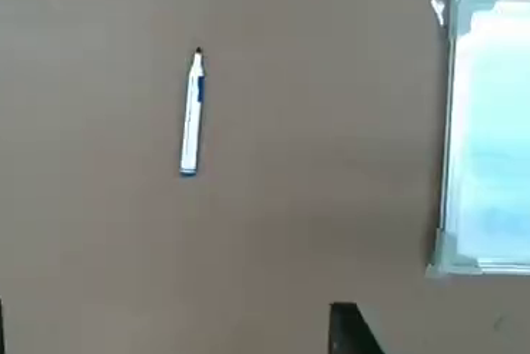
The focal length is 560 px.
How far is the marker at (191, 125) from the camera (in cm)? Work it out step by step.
Actual size ≈ 13.6 cm
Endpoints: (187, 175), (198, 48)
Size in pixels = √((198 - 187)² + (175 - 48)²) = 127 px
Distance = focal length × actual size / size in pixels = 560 × 13.6 / 127 = 60.0 cm
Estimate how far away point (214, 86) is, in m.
0.60
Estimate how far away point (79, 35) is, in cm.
59.8
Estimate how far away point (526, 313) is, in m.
0.61
